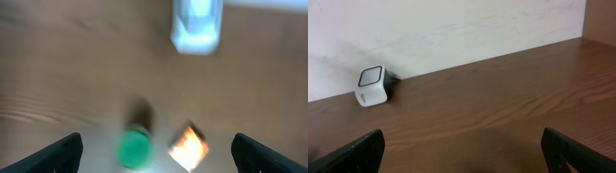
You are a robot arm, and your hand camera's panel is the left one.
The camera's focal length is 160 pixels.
[request] How far must the end effector move forward until its tips are level with the scanner at (196,26)? Use a full sentence.
[reply] For the fingertips to be even with the scanner at (196,26), the arm must advance 28.5 centimeters.
[request] vertical offset of the scanner at (196,26) from the tool axis in the end effector's frame? Use a full sentence.
[reply] Viewed through the wrist-mounted camera, the scanner at (196,26) is displaced vertically from the gripper's boresight by 4.2 centimeters up.
[request] Compute the lateral displacement of the scanner at (196,26) from the center of the fingertips. Use a full sentence.
[reply] The left/right gap between the gripper fingers and the scanner at (196,26) measures 8.9 centimeters to the right.
